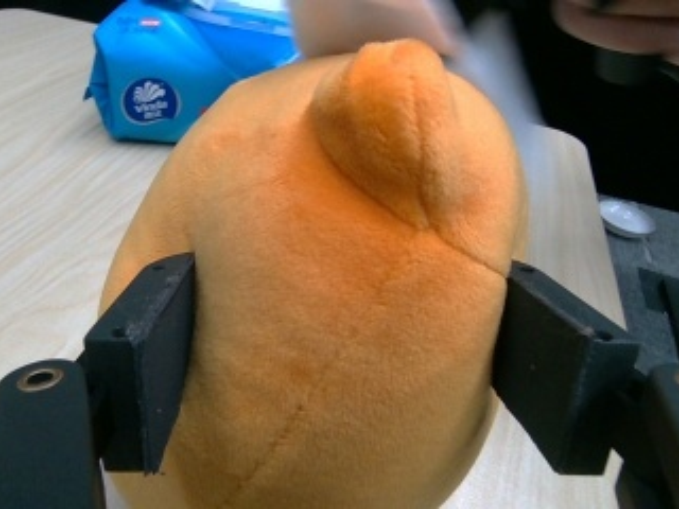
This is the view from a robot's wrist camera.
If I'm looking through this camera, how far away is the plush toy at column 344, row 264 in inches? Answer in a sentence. As far as I can tell, the plush toy at column 344, row 264 is 3.0 inches from the camera.
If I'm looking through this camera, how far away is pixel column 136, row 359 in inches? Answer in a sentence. As far as I can tell, pixel column 136, row 359 is 2.5 inches from the camera.
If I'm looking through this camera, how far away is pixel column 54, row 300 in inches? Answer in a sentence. As far as I can tell, pixel column 54, row 300 is 7.5 inches from the camera.
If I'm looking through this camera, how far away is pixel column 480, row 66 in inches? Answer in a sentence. As far as I can tell, pixel column 480, row 66 is 4.8 inches from the camera.
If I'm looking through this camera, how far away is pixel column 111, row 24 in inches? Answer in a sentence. As far as I can tell, pixel column 111, row 24 is 10.3 inches from the camera.
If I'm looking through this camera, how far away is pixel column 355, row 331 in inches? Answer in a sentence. As far as I can tell, pixel column 355, row 331 is 2.9 inches from the camera.
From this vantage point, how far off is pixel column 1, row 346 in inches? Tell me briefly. The camera depth at pixel column 1, row 346 is 6.7 inches.
